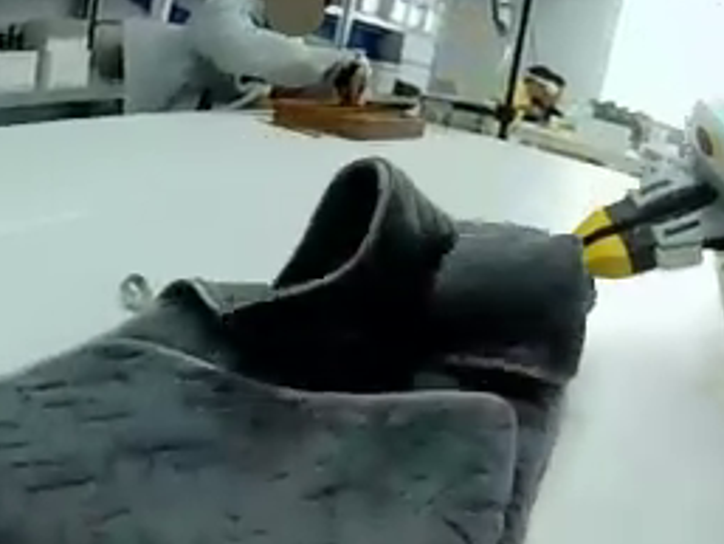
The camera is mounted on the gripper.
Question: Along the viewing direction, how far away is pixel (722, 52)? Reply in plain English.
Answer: Roughly 15.1 ft from the viewpoint.

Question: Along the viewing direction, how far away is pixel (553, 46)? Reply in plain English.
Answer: Roughly 17.6 ft from the viewpoint.

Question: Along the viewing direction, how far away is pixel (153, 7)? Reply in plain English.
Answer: Roughly 7.6 ft from the viewpoint.

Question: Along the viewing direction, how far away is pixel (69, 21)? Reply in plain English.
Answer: Roughly 7.9 ft from the viewpoint.

